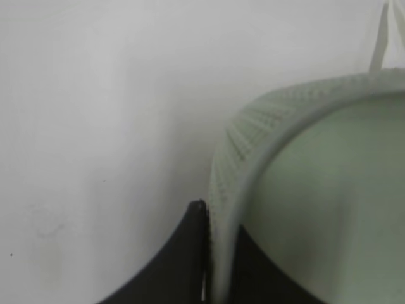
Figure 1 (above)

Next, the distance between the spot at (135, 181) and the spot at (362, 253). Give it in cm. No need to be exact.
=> About 14 centimetres apart.
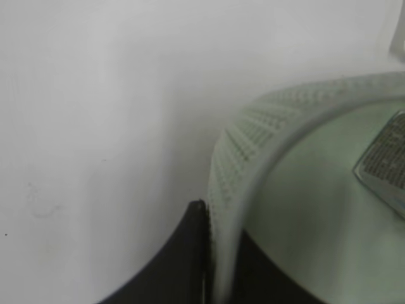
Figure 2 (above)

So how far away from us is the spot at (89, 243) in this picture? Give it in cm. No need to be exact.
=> 20 centimetres or so.
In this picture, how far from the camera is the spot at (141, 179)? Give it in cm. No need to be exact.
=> Looks like 19 centimetres.
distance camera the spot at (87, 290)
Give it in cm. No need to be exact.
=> The camera is 21 centimetres from the spot at (87, 290).
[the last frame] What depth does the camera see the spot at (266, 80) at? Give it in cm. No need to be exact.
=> 18 centimetres from the camera.
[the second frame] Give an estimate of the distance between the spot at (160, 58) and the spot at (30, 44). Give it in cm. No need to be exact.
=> Estimated: 7 centimetres.
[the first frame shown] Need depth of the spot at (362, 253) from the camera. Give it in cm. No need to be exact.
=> Maybe 19 centimetres.
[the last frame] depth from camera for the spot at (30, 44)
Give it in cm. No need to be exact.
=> I'd say 17 centimetres.
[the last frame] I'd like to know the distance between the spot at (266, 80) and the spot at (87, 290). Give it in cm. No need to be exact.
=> ~18 centimetres
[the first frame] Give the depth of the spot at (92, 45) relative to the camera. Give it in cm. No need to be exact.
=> About 18 centimetres.
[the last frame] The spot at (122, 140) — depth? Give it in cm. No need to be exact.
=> Maybe 19 centimetres.
